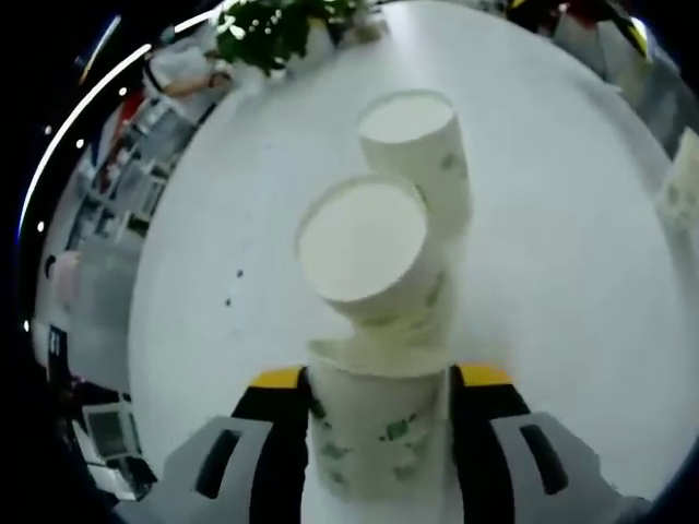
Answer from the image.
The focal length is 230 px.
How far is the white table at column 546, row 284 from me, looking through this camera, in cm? ~12.2 cm
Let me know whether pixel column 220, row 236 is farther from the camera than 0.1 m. yes
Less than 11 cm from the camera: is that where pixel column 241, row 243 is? no
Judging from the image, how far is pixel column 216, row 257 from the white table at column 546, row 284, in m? ~0.334 m
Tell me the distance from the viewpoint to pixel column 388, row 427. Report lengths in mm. ~77 mm
